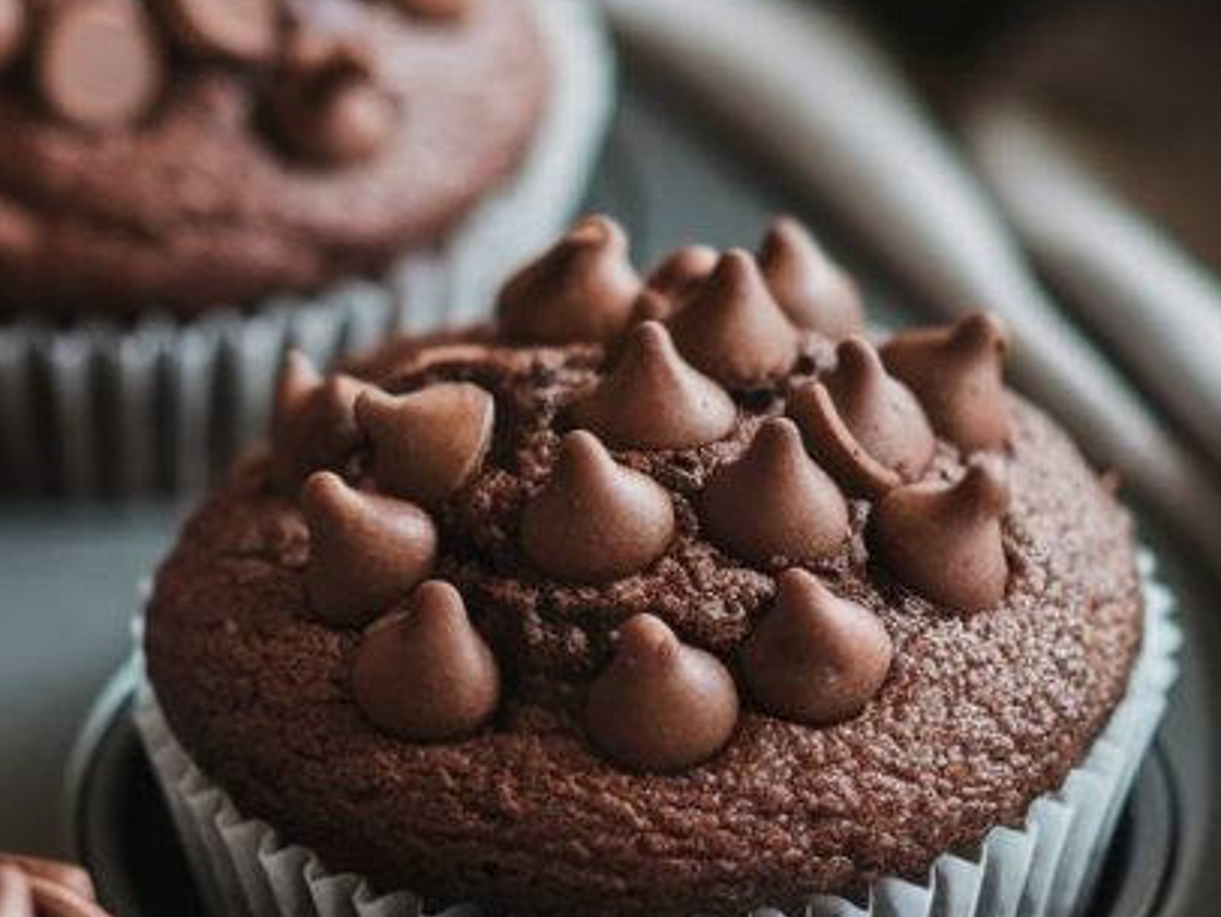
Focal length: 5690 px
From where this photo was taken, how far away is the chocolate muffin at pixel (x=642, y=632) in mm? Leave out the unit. 377
